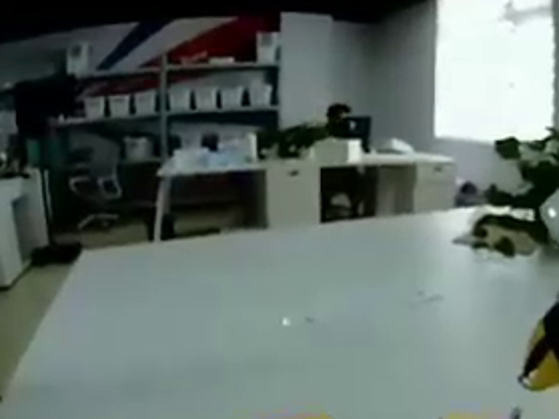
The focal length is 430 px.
[request] Camera-wise, the desk at pixel (253, 325) or pixel (481, 111), which is closer?
(A) the desk at pixel (253, 325)
(B) pixel (481, 111)
[reply] (A)
[request] Depth of pixel (125, 361) from the viewer?
(A) 0.57 m
(B) 1.93 m
(C) 0.31 m
(D) 1.05 m
[reply] (A)
[request] Looking at this photo, what's the depth of pixel (109, 73)?
(A) 11.43 m
(B) 53.42 m
(C) 24.71 m
(D) 5.28 m
[reply] (D)
